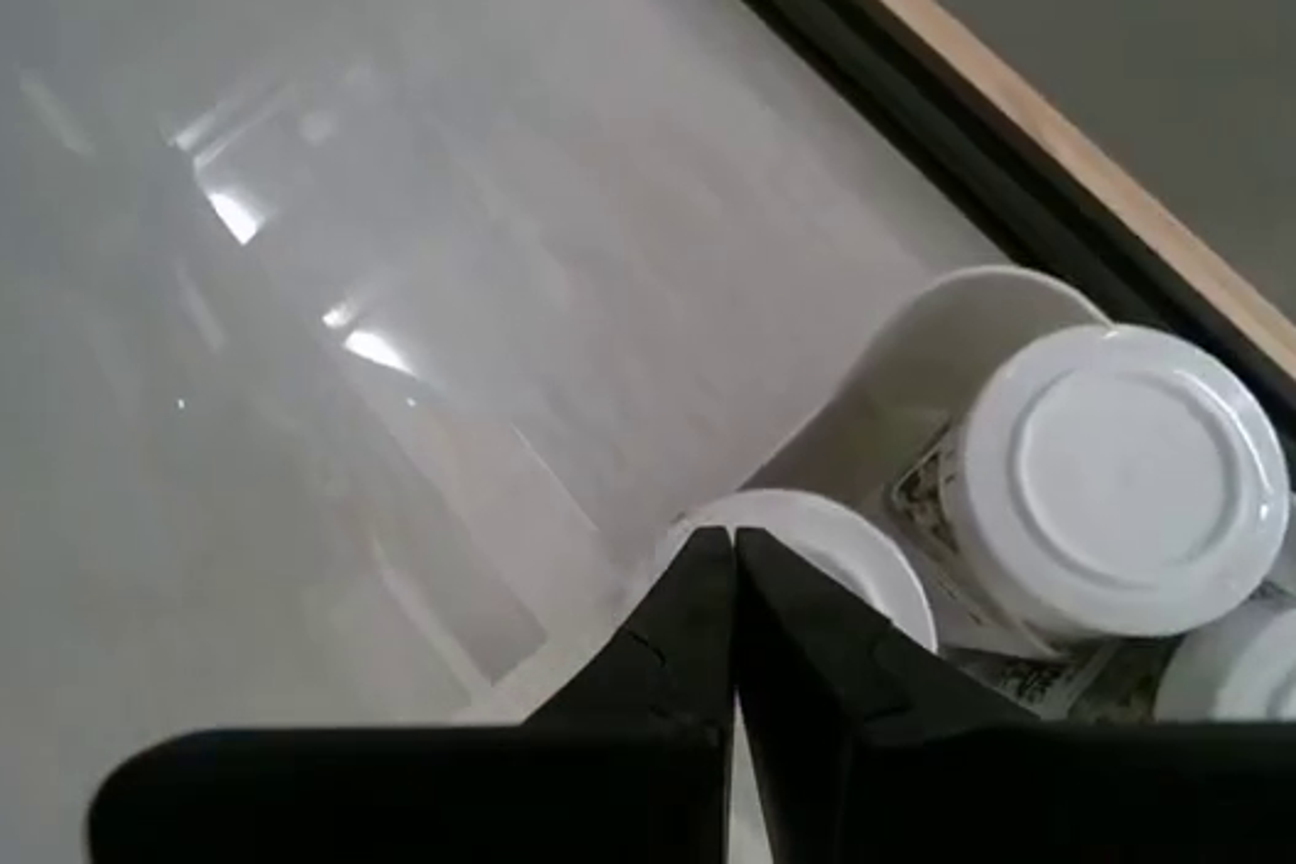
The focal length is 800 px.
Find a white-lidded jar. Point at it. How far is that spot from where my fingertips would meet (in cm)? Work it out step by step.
Where the fingertips would meet: at (737, 561), depth ≈ 10.9 cm
White-lidded jar: at (1098, 497), depth ≈ 11.5 cm
Forward = object depth - fingertip depth = 11.5 - 10.9 = 0.6 cm
Right of the fingertips ≈ 5.3 cm
Down from the fingertips ≈ -0.8 cm
Distance = √(forward² + right² + down²) = √(0.6² + 5.3² + (-0.8)²) = 5.4 cm
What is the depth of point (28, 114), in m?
0.29
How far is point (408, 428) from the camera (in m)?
0.25
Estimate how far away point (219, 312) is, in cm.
26.2
